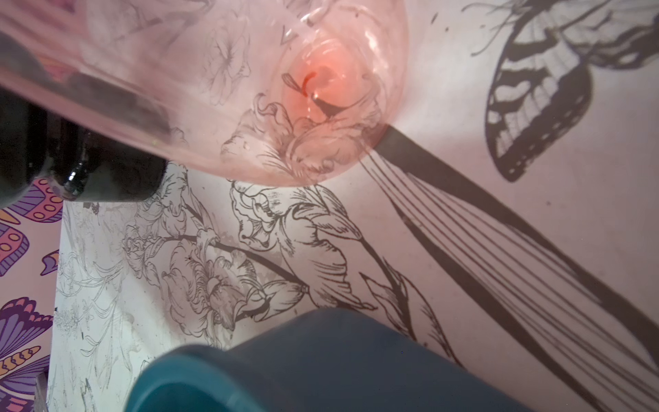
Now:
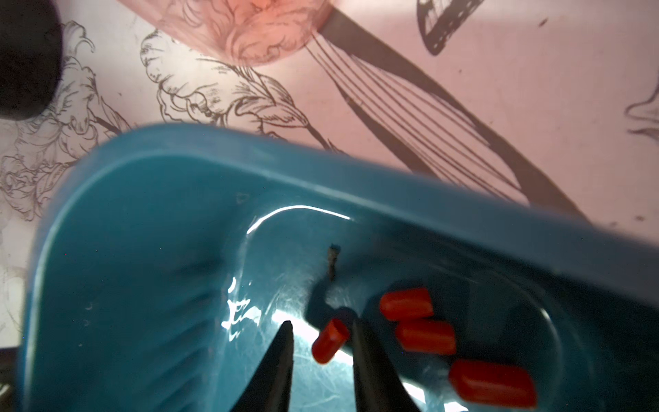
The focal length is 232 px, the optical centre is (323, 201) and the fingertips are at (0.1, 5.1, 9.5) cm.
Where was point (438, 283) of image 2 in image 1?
out of view
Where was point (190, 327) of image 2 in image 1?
out of view
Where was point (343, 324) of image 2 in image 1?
out of view
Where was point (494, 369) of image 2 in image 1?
out of view
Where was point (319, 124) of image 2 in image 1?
[373, 239]
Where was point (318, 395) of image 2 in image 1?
out of view
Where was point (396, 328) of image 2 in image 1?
out of view
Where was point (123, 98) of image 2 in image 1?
[205, 191]
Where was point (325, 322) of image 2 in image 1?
out of view
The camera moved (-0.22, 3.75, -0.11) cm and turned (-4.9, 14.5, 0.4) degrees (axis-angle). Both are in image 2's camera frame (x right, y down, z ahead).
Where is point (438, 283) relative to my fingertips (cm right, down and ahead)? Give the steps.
Same point in image 1: out of view, so can't triangulate
Depth by eye ≈ 8.7 cm
Right of the camera ≈ 4.3 cm
Down from the camera ≈ 2.9 cm
Offset = (right, down, depth) - fingertips = (4.3, 2.9, 8.7) - (0.1, 5.1, 9.5) = (4.2, -2.2, -0.8) cm
Would closing now pinch that exact spot? no
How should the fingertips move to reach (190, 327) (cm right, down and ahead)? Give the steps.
Same point in image 1: out of view, so can't triangulate
Depth by eye ≈ 10.4 cm
Right of the camera ≈ -6.0 cm
Down from the camera ≈ 5.3 cm
Offset = (right, down, depth) - fingertips = (-6.0, 5.3, 10.4) - (0.1, 5.1, 9.5) = (-6.1, 0.2, 0.9) cm
Would closing now pinch that exact spot? no
